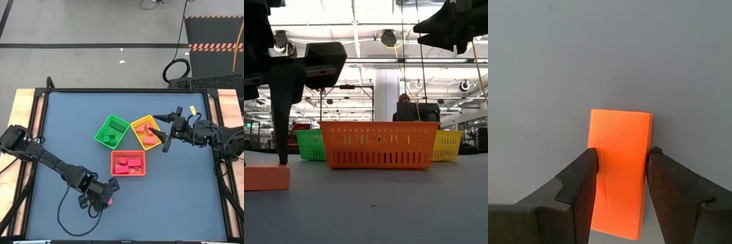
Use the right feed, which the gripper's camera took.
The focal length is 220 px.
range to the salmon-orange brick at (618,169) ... 105 millimeters
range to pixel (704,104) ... 111 millimeters
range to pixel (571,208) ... 59 millimeters
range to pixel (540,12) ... 122 millimeters
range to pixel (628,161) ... 104 millimeters
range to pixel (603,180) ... 107 millimeters
